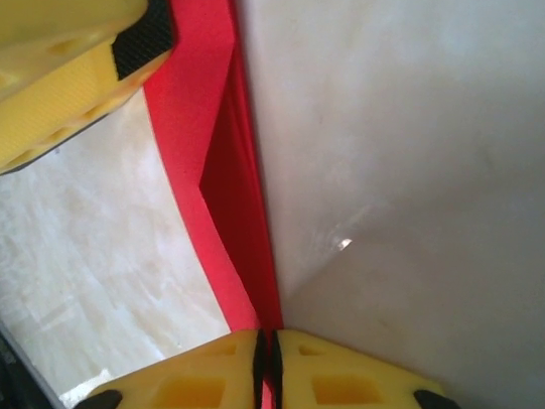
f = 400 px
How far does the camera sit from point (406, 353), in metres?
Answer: Estimated at 0.072 m.
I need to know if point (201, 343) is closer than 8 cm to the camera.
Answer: No.
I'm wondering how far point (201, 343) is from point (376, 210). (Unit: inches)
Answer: Around 3.0 in, point to point.
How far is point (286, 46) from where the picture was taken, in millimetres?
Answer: 73 mm from the camera.
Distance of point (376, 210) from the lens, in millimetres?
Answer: Approximately 69 mm.
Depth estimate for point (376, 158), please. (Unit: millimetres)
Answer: Looks like 66 mm.
